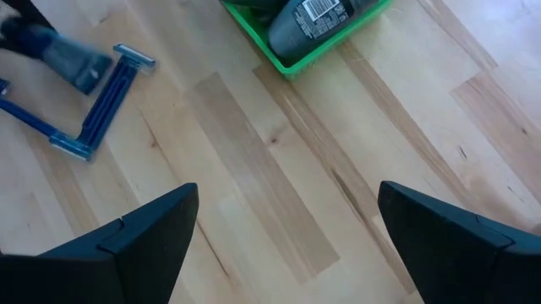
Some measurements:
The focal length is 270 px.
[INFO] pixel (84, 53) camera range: 27.3 cm
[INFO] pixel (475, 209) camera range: 24.7 cm
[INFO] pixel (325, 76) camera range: 27.2 cm
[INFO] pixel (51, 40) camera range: 27.3 cm
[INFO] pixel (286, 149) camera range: 26.4 cm
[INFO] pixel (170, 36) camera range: 28.7 cm
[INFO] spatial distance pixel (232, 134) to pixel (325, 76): 10.9 cm
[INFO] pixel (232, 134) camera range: 26.9 cm
